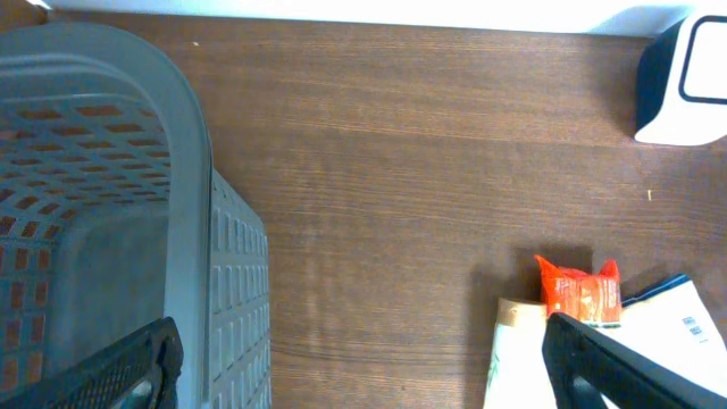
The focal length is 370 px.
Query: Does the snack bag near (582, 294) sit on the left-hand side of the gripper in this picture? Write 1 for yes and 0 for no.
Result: 0
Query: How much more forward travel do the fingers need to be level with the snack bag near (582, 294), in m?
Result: approx. 0.225 metres
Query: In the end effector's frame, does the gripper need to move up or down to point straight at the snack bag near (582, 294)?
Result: down
